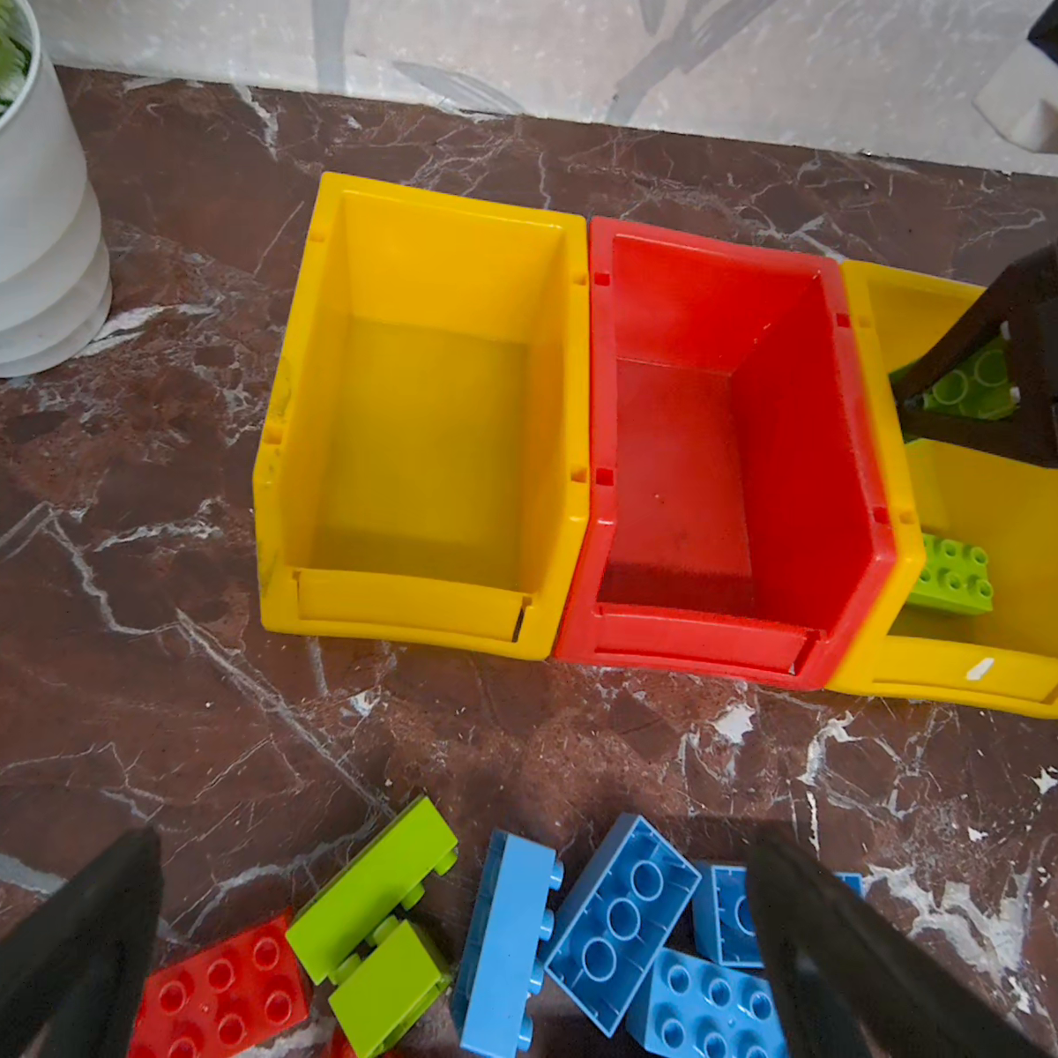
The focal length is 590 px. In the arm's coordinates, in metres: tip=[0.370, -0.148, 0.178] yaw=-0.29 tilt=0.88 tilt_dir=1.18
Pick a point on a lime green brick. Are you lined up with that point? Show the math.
Lime green brick: pixel (388, 989)
Spot straight below the gripper: (404, 831)
Offset right in the picture ≈ -0.005 m
Offset up in the picture ≈ -0.042 m
Picture right, in the arm's axes = (cos(yaw), sin(yaw)) = (cos(-0.29), sin(-0.29)) = (0.958, -0.286)
Picture up, in the arm's axes = (-sin(yaw), cos(yaw)) = (0.286, 0.958)
Move = offset right × picture right + offset up × picture up = -0.005 × (0.958, -0.286) + (-0.042) × (0.286, 0.958) = (-0.017, -0.039) m
Goal = tip + move = (0.370, -0.148) + (-0.017, -0.039) = (0.353, -0.187) m
Distance to move = √((-0.017)² + (-0.039)²) = 0.043 m
Lined up (within 0.02 m)? 0.043 ≥ 0.02, so no
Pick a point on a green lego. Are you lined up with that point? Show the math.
Green lego: pixel (382, 879)
Spot straight below the gripper: (404, 831)
Offset right in the picture ≈ -0.008 m
Offset up in the picture ≈ -0.015 m
Picture right, in the arm's axes = (cos(yaw), sin(yaw)) = (cos(-0.29), sin(-0.29)) = (0.958, -0.286)
Picture up, in the arm's axes = (-sin(yaw), cos(yaw)) = (0.286, 0.958)
Move = offset right × picture right + offset up × picture up = -0.008 × (0.958, -0.286) + (-0.015) × (0.286, 0.958) = (-0.012, -0.012) m
Goal = tip + move = (0.370, -0.148) + (-0.012, -0.012) = (0.358, -0.160) m
Distance to move = √((-0.012)² + (-0.012)²) = 0.017 m
Lined up (within 0.02 m)? 0.017 < 0.02, so yes
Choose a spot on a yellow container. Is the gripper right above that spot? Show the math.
Yellow container: pixel (423, 494)
Spot straight below the gripper: (404, 831)
Offset right in the picture ≈ 0.007 m
Offset up in the picture ≈ 0.141 m
Picture right, in the arm's axes = (cos(yaw), sin(yaw)) = (cos(-0.29), sin(-0.29)) = (0.958, -0.286)
Picture up, in the arm's axes = (-sin(yaw), cos(yaw)) = (0.286, 0.958)
Move = offset right × picture right + offset up × picture up = 0.007 × (0.958, -0.286) + 0.141 × (0.286, 0.958) = (0.047, 0.133) m
Goal = tip + move = (0.370, -0.148) + (0.047, 0.133) = (0.417, -0.015) m
Distance to move = √(0.047² + 0.133²) = 0.141 m
Lined up (within 0.02 m)? 0.141 ≥ 0.02, so no
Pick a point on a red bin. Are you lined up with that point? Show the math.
Red bin: pixel (741, 548)
Spot straight below the gripper: (404, 831)
Offset right in the picture ≈ 0.172 m
Offset up in the picture ≈ 0.119 m
Picture right, in the arm's axes = (cos(yaw), sin(yaw)) = (cos(-0.29), sin(-0.29)) = (0.958, -0.286)
Picture up, in the arm's axes = (-sin(yaw), cos(yaw)) = (0.286, 0.958)
Move = offset right × picture right + offset up × picture up = 0.172 × (0.958, -0.286) + 0.119 × (0.286, 0.958) = (0.199, 0.065) m
Goal = tip + move = (0.370, -0.148) + (0.199, 0.065) = (0.569, -0.083) m
Distance to move = √(0.199² + 0.065²) = 0.209 m
Lined up (within 0.02 m)? 0.209 ≥ 0.02, so no
